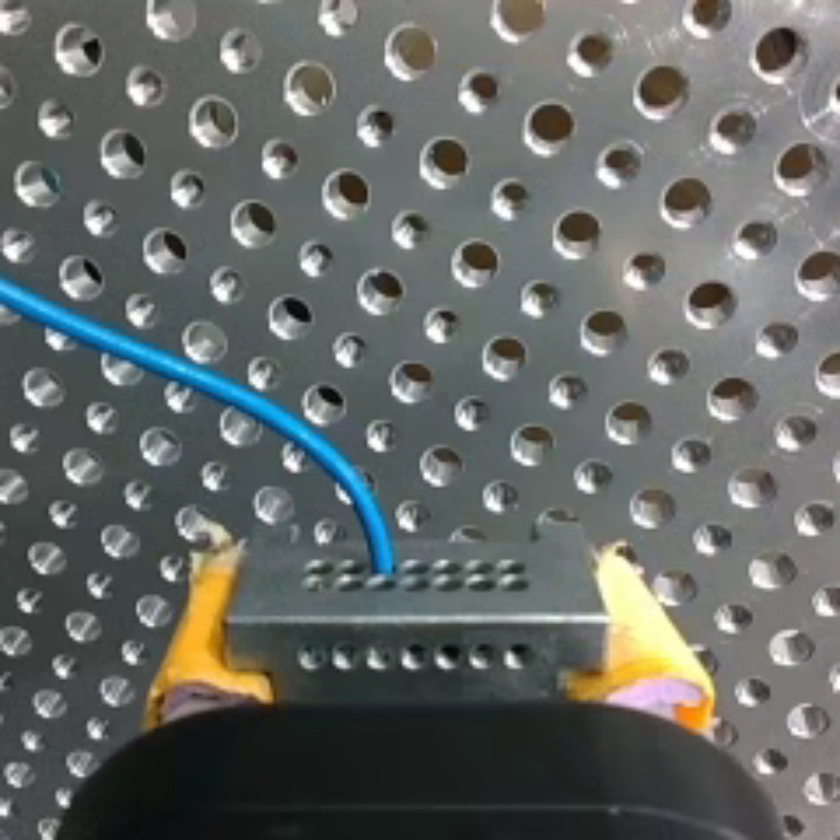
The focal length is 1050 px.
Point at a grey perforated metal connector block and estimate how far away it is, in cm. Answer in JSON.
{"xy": [467, 628], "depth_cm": 10.5}
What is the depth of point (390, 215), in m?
0.20
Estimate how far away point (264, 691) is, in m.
0.11
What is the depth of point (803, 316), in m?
0.20
